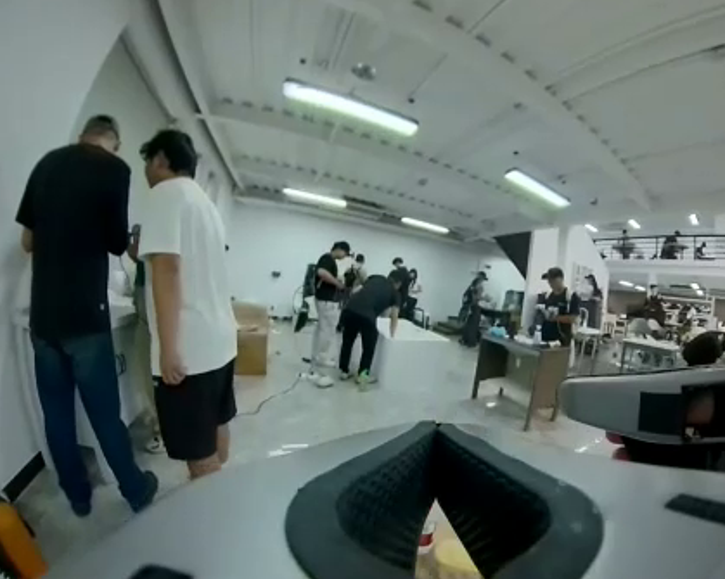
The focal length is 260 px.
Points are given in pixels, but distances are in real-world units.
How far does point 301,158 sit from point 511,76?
10.528 ft

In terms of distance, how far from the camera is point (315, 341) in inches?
128.08

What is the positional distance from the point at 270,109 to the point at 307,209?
8.368 ft

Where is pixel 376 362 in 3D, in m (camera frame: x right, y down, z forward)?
(0.134, 0.792, 2.814)

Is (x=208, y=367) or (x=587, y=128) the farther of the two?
(x=587, y=128)

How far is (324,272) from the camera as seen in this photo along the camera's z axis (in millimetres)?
3146

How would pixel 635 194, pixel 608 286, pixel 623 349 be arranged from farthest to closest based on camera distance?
pixel 608 286, pixel 623 349, pixel 635 194

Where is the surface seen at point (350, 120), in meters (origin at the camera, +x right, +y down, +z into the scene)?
(-0.208, -1.874, 2.683)

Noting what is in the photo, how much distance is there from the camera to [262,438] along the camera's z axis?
1636mm

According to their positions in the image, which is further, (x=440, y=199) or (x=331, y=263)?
(x=440, y=199)

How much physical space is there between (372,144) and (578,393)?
3.437 meters

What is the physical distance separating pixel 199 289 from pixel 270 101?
2.588 metres

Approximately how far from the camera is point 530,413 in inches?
69.85

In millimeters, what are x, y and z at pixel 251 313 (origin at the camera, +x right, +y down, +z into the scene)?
(-1269, 269, 3015)

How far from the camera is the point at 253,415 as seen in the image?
1.900m

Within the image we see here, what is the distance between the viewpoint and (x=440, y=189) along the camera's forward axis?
4.089m

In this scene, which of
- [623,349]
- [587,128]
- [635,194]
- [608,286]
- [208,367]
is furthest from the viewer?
[608,286]

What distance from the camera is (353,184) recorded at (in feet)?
15.026

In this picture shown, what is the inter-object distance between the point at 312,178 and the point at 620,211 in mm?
4833

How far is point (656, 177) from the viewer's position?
170.3cm

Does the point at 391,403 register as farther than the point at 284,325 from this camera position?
No

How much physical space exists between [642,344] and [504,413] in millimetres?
2339

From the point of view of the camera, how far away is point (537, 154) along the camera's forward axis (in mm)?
2346
